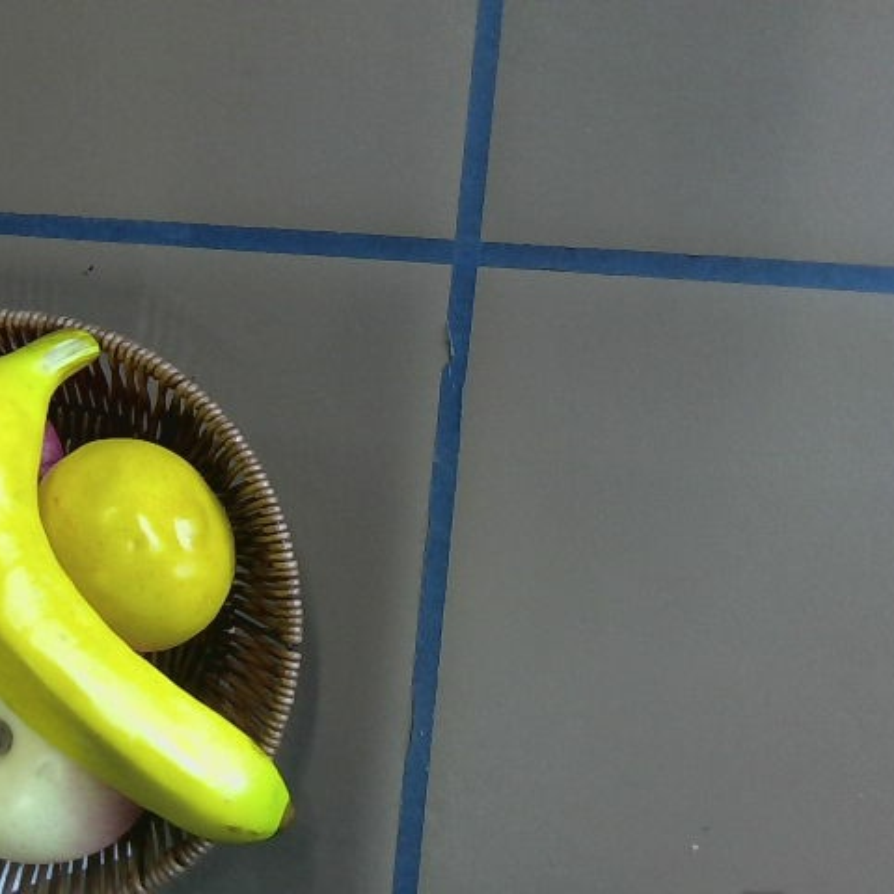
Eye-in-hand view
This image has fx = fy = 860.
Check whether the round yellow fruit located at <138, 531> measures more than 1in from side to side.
yep
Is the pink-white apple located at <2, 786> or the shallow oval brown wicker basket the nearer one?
the pink-white apple
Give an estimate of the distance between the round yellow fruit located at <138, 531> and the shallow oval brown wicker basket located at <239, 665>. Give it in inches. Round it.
approx. 3in
